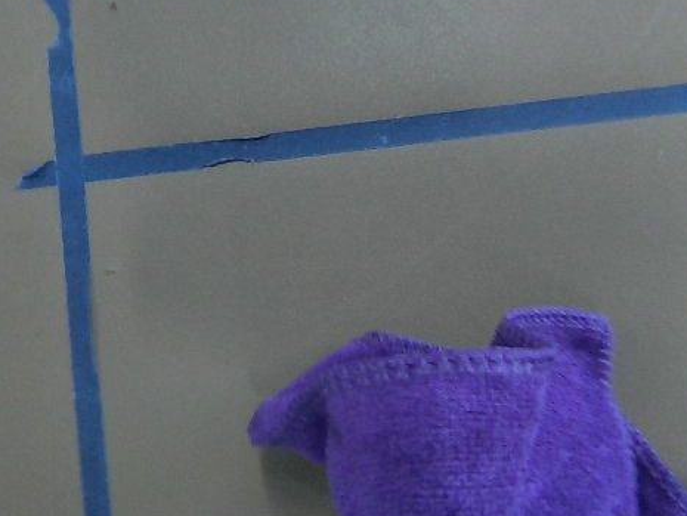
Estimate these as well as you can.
The distance of the surface at 344,150 from the surface at 525,244 is about 7.2 centimeters.
From the lens, the surface at 442,385 is about 17.6 centimeters away.
Between the surface at 212,286 and the surface at 674,438, the distance is 17.0 centimeters.
The surface at 344,150 sits 24.3 centimeters from the camera.
From the viewpoint of this photo, the surface at 212,286 is 24.8 centimeters away.
